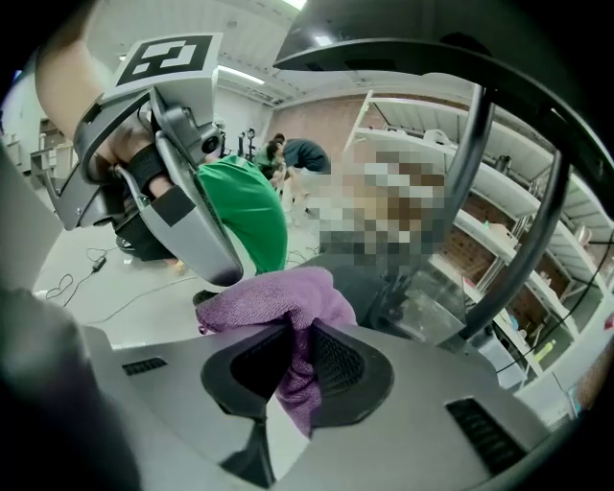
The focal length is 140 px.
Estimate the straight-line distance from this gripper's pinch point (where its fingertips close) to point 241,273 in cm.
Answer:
5.5

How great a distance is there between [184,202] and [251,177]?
495 mm

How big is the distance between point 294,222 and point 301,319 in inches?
82.33

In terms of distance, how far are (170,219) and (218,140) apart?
9.4 centimetres

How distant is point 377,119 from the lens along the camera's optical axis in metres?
1.660

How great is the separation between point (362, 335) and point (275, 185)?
2646 mm

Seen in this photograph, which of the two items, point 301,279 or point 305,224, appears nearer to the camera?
point 301,279

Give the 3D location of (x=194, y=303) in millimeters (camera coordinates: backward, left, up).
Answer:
(-612, 565, -291)

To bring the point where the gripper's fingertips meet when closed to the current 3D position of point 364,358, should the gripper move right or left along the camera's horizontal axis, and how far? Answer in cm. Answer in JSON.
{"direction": "right", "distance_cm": 3.4}

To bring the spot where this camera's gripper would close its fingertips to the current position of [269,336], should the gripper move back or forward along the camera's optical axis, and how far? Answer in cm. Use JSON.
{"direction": "back", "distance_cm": 2.7}

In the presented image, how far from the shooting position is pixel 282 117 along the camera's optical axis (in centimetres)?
348.5

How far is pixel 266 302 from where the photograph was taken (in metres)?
0.094

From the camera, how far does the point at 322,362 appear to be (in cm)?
8.5

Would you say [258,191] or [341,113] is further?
[341,113]

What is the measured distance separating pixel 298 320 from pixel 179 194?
10.9 centimetres

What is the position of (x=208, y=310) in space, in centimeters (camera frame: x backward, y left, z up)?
(-8.9, 6.9, -4.6)

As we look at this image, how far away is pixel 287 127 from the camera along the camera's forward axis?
10.848 feet

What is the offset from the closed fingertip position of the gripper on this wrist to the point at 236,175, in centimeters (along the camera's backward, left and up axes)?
(-34.2, 23.0, 30.3)

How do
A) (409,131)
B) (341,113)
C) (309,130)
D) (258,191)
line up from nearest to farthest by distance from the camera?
(258,191) → (409,131) → (341,113) → (309,130)

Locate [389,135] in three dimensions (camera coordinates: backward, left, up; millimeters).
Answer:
(-1072, -817, 1066)

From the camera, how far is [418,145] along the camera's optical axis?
924 mm

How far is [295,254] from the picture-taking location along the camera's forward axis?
140.4 centimetres

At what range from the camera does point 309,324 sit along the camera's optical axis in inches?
3.76

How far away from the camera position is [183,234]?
0.248 feet

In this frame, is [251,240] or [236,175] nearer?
[236,175]

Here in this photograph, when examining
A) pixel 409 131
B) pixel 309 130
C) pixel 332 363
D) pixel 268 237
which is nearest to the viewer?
pixel 332 363
